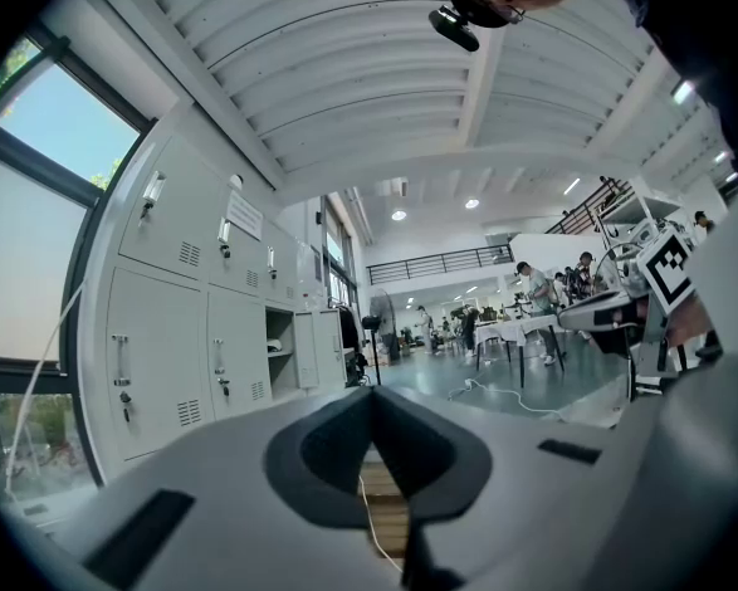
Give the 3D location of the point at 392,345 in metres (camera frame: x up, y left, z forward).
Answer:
(-1.442, -0.690, 5.367)

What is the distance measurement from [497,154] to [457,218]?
4577 millimetres

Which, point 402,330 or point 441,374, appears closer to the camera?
point 441,374

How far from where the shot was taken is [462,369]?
3.085 meters

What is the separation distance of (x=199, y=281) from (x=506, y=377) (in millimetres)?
3120

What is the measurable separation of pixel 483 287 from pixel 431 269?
1.605 m

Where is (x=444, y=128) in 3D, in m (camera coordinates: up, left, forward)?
(1.566, -0.704, 1.365)

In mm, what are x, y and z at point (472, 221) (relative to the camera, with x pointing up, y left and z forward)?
(2365, -3302, 5421)

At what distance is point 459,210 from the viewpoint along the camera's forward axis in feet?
17.668

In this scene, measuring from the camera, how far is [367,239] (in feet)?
19.954

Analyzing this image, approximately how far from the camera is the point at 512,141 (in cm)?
131.1

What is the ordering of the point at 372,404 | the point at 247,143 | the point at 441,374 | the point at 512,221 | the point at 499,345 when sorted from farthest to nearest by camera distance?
the point at 512,221 → the point at 499,345 → the point at 441,374 → the point at 247,143 → the point at 372,404

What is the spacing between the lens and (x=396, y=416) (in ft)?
0.277

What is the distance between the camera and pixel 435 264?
549.0cm

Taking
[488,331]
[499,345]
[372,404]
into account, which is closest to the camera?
[372,404]

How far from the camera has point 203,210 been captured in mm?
484

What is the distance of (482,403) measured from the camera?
1.658m

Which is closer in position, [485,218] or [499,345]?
[499,345]

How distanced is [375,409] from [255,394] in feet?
2.403

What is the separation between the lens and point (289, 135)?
1.301 metres

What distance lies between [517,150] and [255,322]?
252.4 centimetres

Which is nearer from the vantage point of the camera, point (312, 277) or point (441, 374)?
point (312, 277)

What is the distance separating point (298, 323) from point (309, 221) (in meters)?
1.980
